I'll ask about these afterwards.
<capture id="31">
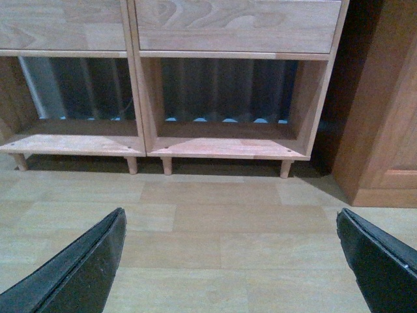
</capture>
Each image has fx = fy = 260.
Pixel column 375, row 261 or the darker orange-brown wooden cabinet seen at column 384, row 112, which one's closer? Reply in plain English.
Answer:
Pretty sure it's pixel column 375, row 261.
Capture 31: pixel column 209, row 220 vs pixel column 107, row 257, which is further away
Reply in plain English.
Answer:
Pixel column 209, row 220 is further away.
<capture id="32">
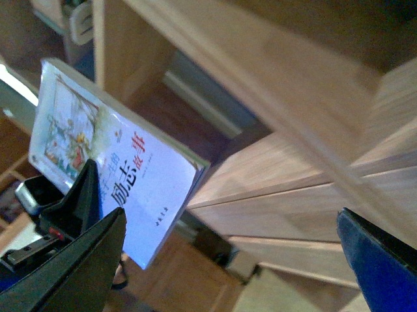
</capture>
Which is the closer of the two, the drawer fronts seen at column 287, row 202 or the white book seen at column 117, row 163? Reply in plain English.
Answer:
Should be the white book.
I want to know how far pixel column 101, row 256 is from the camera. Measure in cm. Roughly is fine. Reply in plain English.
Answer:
8 centimetres, roughly.
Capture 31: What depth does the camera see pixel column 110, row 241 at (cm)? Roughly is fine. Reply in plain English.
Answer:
9 centimetres or so.
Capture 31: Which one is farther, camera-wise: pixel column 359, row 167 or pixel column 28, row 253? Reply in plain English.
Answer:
Pixel column 359, row 167 lies farther out.
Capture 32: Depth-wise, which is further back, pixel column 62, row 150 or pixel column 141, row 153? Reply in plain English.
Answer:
My answer is pixel column 62, row 150.
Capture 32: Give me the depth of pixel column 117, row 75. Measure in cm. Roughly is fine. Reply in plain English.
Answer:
Around 49 centimetres.
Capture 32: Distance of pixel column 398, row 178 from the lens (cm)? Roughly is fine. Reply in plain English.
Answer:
Estimated at 25 centimetres.
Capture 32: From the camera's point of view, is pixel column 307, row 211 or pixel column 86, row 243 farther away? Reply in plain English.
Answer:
Pixel column 307, row 211 is deeper.
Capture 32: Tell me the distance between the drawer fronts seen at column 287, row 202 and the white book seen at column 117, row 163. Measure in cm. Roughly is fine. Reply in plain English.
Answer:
It comes to 29 centimetres.
